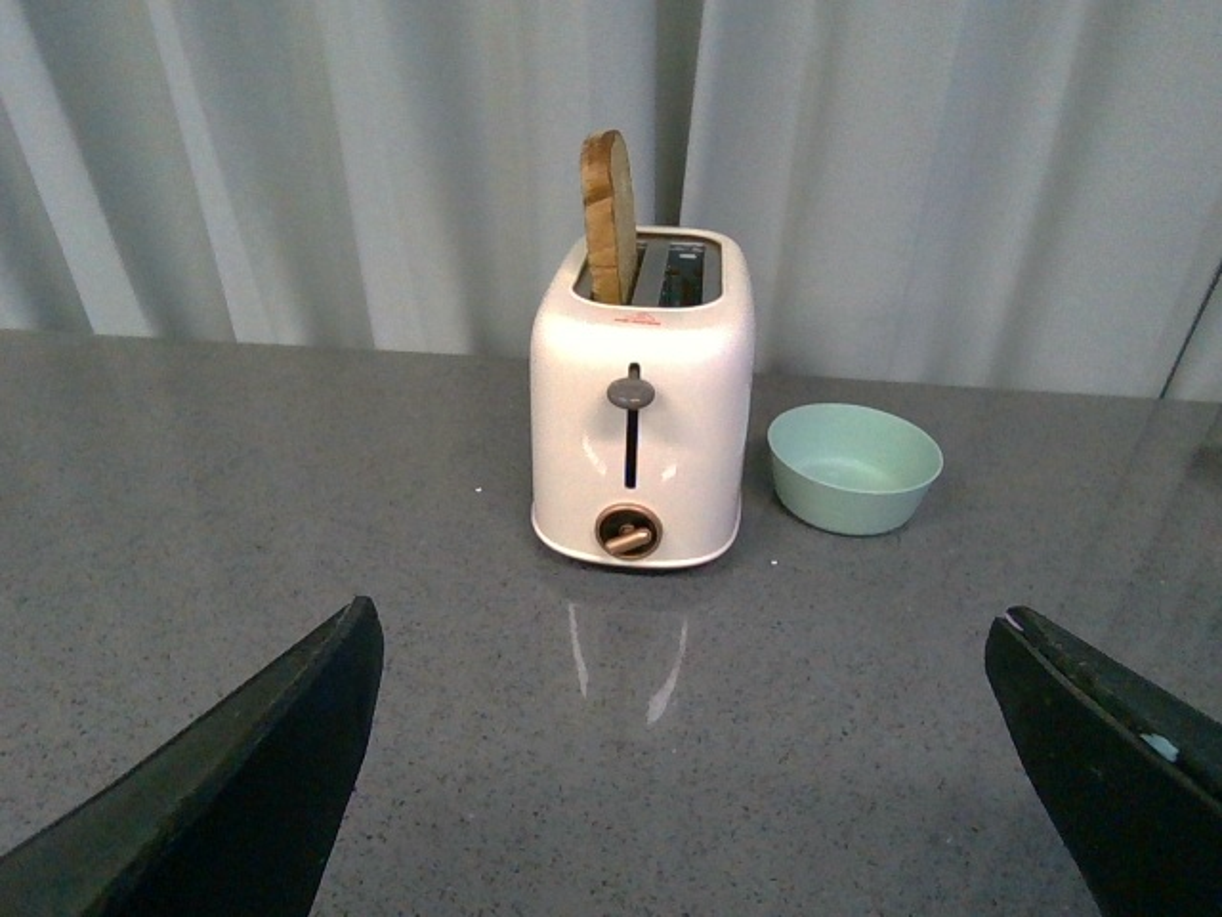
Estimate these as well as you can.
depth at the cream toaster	38.3 centimetres.
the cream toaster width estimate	12.1 centimetres.
